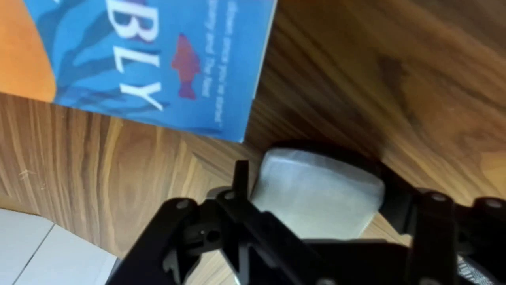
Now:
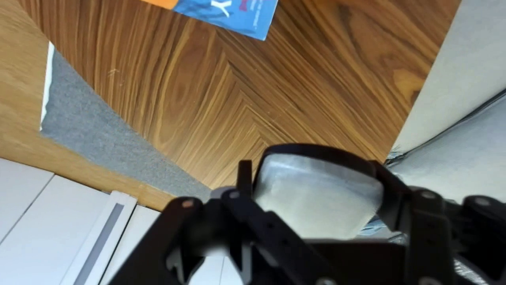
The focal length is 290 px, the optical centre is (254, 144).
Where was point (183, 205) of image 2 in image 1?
on the gripper
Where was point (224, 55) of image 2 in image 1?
[185, 145]
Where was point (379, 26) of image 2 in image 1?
[459, 88]
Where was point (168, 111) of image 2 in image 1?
[120, 216]
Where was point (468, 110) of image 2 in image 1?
out of view
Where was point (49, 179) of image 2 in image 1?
[49, 227]
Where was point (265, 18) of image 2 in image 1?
[237, 108]
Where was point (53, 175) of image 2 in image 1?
[53, 222]
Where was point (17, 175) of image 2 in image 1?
[16, 225]
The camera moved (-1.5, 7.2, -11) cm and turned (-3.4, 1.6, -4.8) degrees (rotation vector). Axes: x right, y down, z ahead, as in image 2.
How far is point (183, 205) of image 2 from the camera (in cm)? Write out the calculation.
In image 1: it moves with the camera, so can't triangulate
Estimated depth ≈ 11.2 cm
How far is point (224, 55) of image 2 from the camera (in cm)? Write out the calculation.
In image 1: (185, 145)
Lens distortion: small
With the camera's turn undone = (185, 145) rotated by (3.4, -1.6, 4.8) degrees = (177, 122)
Parallax in y = 122 - 55 = 67 px
Pixels from centre = 122 - 144 = -22 px
Depth = (focal length * move down - pixels from centre * move ahead) / parallax = (290 * 7.2 - (-22) * (-11)) / 67 = (2088 - 242) / 67 = 1846 / 67 = 27.6 cm
